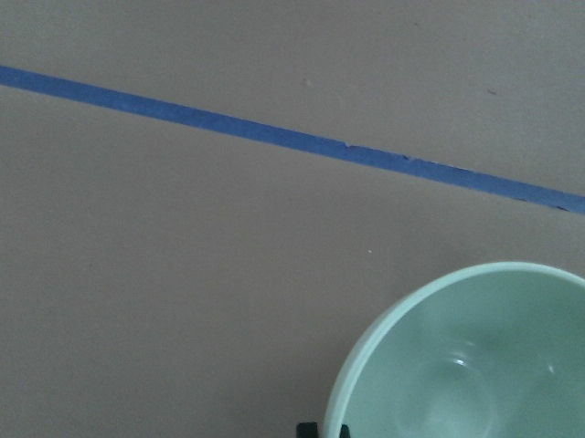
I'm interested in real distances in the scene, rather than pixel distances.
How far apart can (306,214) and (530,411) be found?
137 mm

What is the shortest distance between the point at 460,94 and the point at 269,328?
15.9 centimetres

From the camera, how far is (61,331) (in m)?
0.19

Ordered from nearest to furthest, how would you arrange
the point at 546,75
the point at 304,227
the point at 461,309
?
1. the point at 461,309
2. the point at 304,227
3. the point at 546,75

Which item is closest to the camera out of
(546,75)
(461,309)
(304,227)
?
(461,309)

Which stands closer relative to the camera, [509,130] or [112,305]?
[112,305]

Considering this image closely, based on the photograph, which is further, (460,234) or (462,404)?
(460,234)

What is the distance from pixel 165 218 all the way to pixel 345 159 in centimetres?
9.5

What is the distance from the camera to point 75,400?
190 mm

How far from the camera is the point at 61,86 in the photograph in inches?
8.34

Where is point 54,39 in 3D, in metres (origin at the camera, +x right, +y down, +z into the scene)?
(-0.121, -0.093, 0.215)

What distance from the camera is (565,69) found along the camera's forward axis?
0.780 ft

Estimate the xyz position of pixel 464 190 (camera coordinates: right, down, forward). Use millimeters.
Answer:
(89, -16, 221)

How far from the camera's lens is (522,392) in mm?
194

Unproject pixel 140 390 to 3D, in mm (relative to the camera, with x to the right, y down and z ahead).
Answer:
(-69, 77, 193)

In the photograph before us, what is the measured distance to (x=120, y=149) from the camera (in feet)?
0.69

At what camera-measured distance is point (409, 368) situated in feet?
0.63

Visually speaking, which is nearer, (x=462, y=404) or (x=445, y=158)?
(x=462, y=404)

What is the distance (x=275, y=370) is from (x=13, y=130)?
17.2cm

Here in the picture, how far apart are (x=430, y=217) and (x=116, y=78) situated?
0.17 metres

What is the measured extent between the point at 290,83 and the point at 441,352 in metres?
0.15

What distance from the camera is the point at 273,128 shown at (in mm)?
218

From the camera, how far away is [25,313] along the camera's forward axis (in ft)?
0.64
